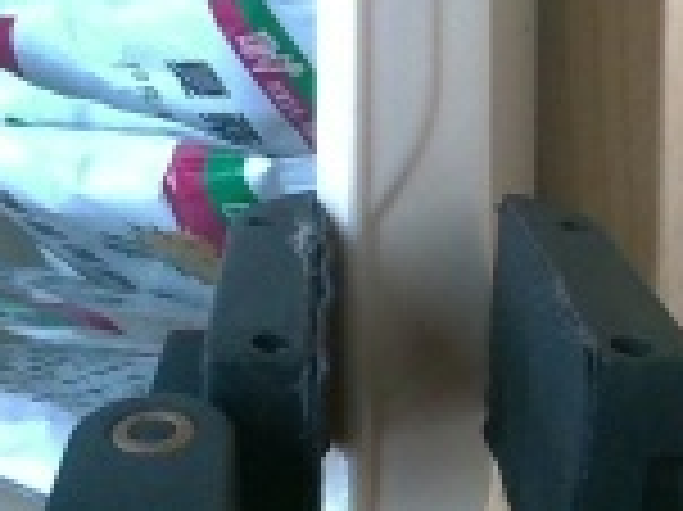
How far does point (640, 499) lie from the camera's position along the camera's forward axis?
0.248 feet

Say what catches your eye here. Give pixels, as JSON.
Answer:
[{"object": "sachets", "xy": [88, 47]}, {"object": "white tray", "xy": [409, 47]}]

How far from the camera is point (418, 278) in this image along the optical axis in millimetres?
93

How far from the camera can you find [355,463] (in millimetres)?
92

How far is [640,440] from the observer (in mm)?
74

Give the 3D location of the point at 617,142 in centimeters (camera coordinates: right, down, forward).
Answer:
(4.2, -1.7, 15.0)

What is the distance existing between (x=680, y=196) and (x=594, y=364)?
0.243ft

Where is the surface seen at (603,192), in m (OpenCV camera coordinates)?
(0.040, -0.010, 0.152)

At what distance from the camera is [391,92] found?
0.09 m

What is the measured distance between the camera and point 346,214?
3.59 inches

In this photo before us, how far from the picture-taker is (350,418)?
0.303 feet

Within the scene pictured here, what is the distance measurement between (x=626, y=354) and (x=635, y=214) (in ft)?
0.25

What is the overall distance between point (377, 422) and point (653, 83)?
0.08 meters

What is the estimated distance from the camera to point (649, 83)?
14.4 centimetres
